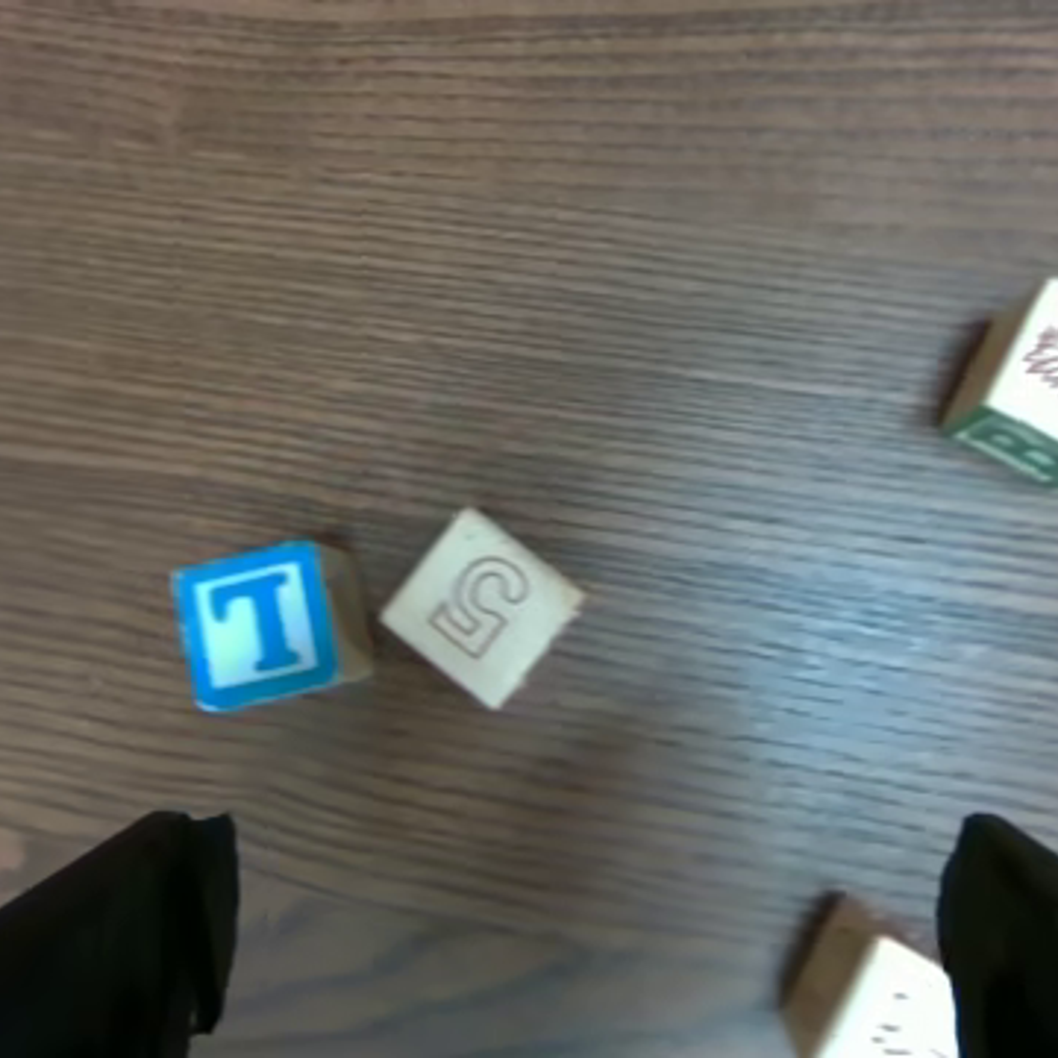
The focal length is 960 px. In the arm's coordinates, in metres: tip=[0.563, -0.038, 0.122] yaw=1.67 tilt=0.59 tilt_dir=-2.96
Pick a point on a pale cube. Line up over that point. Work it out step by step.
Pale cube: at (877, 994)
Spot straight below the gripper: (575, 750)
Gap right in the image ≈ 0.061 m
Gap up in the image ≈ -0.044 m
Image right, in the arm's axes = (cos(yaw), sin(yaw)) = (cos(1.67), sin(1.67)) = (-0.099, 0.995)
Image up, in the arm's axes = (-sin(yaw), cos(yaw)) = (-0.995, -0.099)
Move = gap right * image right + gap up * image up = 0.061 * (-0.099, 0.995) + (-0.044) * (-0.995, -0.099) = (0.038, 0.065) m
Goal = tip + move = (0.563, -0.038) + (0.038, 0.065) = (0.601, 0.027) m
Distance to move = sqrt(0.038^2 + 0.065^2) = 0.075 m
Lined up before the move (within 0.02 m)? 0.075 >= 0.02, so no
